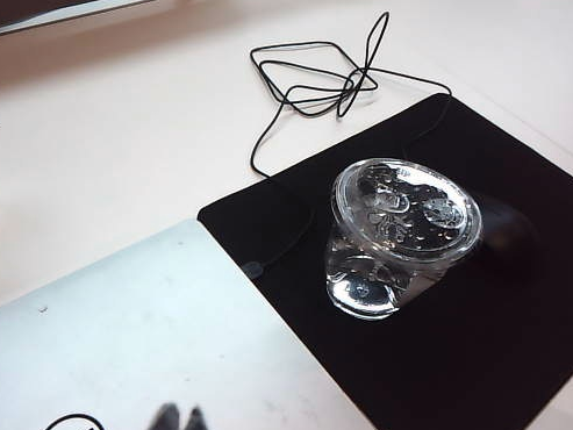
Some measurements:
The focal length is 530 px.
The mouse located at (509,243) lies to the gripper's right.
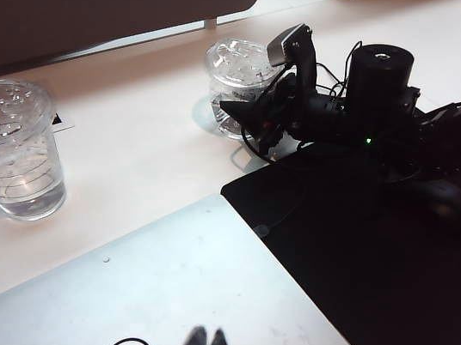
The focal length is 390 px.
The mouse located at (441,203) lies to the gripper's right.
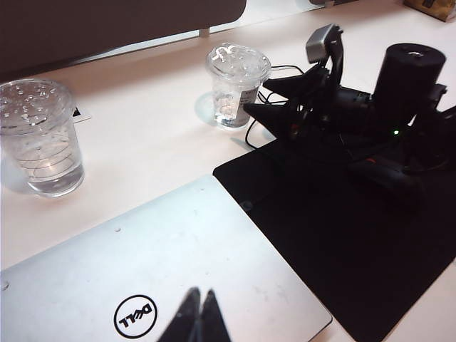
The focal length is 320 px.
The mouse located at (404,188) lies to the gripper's right.
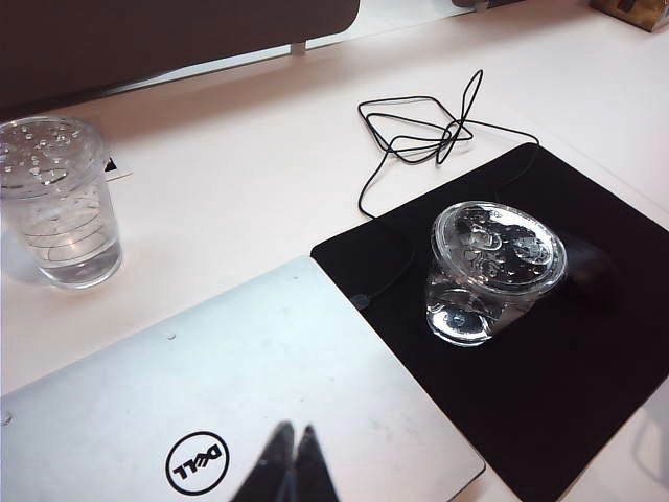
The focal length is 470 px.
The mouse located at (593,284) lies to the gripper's right.
